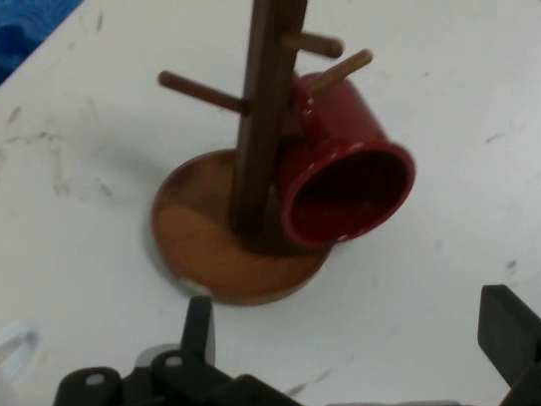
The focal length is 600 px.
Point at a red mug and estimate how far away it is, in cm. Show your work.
Pixel: (343, 179)
Edges: (330, 243), (361, 97)
Size in pixels = √((361 − 330)² + (243 − 97)²) = 149 px
Actual size ≈ 10.6 cm
Depth = focal length × actual size / size in pixels = 600 × 10.6 / 149 = 42.7 cm
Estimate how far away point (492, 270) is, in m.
0.498
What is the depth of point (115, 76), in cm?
58.2
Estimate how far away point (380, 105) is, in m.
0.608
